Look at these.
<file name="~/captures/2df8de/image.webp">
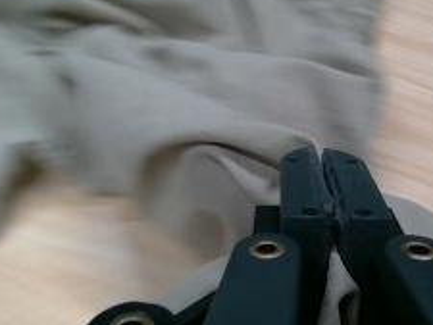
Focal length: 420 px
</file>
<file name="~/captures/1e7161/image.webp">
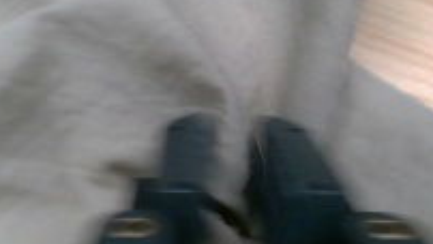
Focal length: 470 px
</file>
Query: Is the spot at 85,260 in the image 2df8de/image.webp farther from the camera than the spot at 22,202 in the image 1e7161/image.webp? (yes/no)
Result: yes
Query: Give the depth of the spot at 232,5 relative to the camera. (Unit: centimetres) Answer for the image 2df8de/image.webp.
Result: around 30 centimeters
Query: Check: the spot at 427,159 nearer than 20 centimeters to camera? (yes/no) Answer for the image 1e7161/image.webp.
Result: yes
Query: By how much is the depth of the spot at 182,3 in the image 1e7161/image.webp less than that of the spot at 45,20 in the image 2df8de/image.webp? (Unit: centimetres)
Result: 16 centimeters
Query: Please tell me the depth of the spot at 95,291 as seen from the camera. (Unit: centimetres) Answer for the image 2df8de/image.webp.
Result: around 18 centimeters
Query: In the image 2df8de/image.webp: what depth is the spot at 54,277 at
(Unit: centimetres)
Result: around 19 centimeters
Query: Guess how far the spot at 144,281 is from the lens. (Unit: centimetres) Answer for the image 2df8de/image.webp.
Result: around 18 centimeters
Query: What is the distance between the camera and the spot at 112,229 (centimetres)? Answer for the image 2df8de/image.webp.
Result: around 20 centimeters
